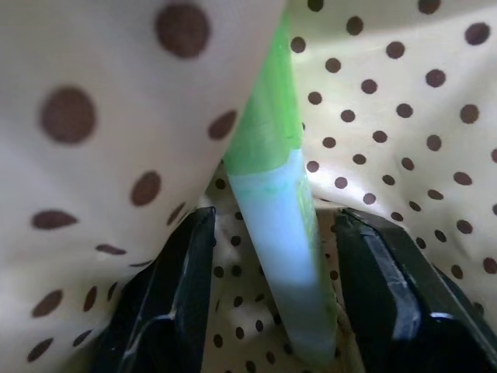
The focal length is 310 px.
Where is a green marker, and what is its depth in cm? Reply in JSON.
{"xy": [276, 202], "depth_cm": 8.1}
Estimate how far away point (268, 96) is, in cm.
6.9
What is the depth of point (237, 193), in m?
0.083
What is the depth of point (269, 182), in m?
0.078
